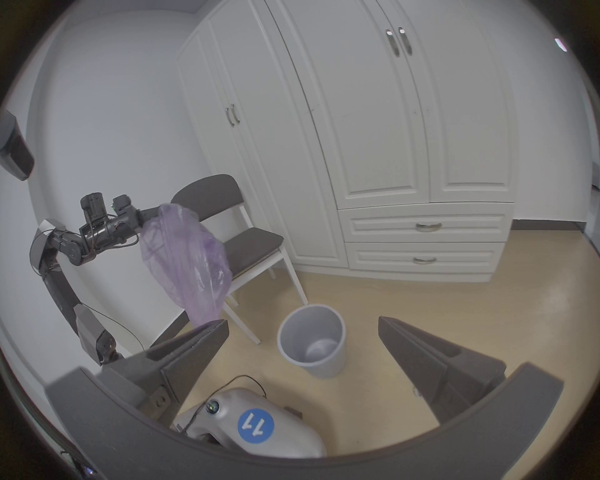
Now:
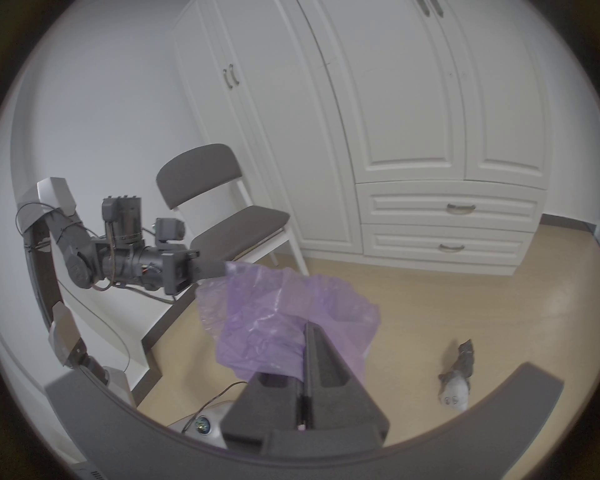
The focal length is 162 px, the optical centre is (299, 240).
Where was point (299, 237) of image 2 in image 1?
[293, 254]
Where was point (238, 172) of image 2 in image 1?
[240, 198]
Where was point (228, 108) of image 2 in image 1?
[230, 143]
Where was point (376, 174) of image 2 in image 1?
[354, 202]
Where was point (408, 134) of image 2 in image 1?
[378, 168]
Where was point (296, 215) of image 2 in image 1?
[290, 236]
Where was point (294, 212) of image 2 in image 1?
[289, 233]
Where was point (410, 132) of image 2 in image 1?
[380, 167]
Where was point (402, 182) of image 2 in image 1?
[375, 207]
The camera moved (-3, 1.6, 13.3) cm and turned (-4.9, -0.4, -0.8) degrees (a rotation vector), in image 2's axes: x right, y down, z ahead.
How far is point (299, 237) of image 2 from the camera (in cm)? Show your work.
Match in image 1: (293, 254)
Lens distortion: small
Corrected for the turn = (293, 254) rotated by (4.9, 0.4, 0.8) degrees = (294, 240)
Shift in x = 294 - 299 = -5 px, too small to triangulate
Estimated depth ≈ 93.2 cm
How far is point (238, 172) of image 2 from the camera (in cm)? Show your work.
Match in image 1: (240, 198)
Lens distortion: too large to triangulate
Estimated depth ≈ 72.5 cm
